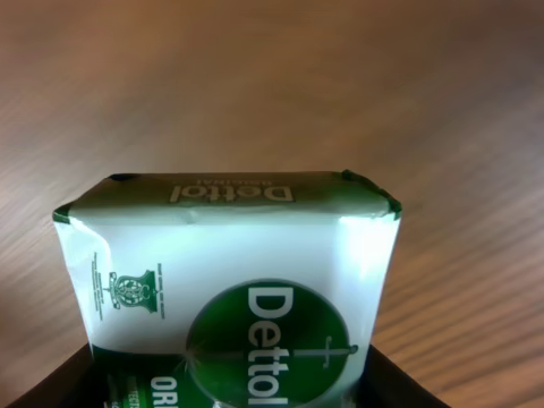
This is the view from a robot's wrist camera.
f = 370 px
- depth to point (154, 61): 17.3 cm
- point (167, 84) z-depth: 17.4 cm
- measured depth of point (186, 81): 17.3 cm
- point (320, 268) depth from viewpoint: 6.1 cm
